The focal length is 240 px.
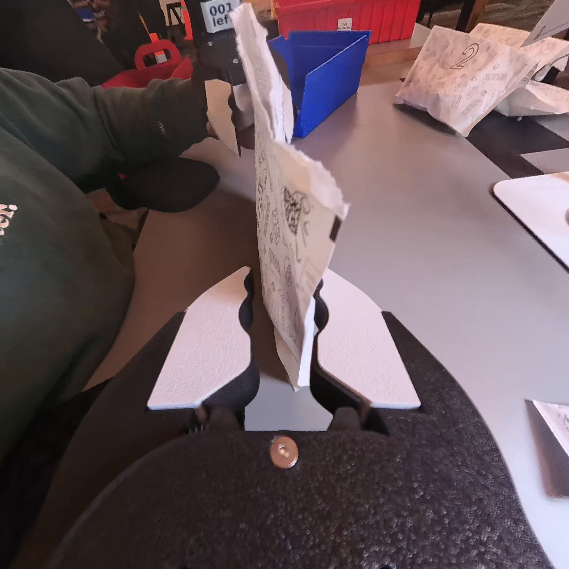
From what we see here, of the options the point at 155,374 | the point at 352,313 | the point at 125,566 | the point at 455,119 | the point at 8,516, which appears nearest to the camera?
the point at 125,566

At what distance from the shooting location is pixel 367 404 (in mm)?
62

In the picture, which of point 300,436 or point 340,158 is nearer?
point 300,436

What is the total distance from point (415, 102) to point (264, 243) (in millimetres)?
562

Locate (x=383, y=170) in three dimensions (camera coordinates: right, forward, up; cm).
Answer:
(16.2, 39.3, 18.8)

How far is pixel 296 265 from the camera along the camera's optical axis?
0.273ft

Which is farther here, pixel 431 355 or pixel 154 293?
pixel 154 293

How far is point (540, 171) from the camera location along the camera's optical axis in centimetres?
35.1

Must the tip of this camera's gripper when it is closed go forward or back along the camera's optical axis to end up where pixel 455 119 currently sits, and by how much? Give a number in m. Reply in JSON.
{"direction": "forward", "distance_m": 0.272}

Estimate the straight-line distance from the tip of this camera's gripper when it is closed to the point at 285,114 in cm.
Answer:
17.5

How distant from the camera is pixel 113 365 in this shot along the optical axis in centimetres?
24.3

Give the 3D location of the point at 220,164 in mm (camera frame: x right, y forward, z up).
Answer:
(-121, 456, 230)

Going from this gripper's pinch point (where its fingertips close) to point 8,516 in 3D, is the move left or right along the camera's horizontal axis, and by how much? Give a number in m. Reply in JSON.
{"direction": "left", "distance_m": 0.192}

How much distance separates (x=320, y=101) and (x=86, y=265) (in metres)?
0.48

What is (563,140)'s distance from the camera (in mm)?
390

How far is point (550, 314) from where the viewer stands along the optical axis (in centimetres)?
23.0

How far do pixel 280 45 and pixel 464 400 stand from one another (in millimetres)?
793

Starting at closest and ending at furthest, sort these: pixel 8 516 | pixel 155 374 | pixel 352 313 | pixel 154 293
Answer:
pixel 155 374 < pixel 352 313 < pixel 8 516 < pixel 154 293

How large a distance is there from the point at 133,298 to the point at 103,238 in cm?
8.0

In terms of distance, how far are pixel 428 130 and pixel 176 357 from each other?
1.895ft

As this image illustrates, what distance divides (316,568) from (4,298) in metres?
0.28

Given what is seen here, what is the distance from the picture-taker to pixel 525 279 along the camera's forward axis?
25.4 centimetres

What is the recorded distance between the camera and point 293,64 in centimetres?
62.2

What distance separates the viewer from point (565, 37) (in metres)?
1.76

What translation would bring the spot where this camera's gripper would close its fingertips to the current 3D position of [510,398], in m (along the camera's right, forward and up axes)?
(0.185, 0.050, -0.101)

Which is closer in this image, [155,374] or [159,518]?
[159,518]

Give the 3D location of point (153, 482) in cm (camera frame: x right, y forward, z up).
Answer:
(-2.5, 4.5, -3.8)
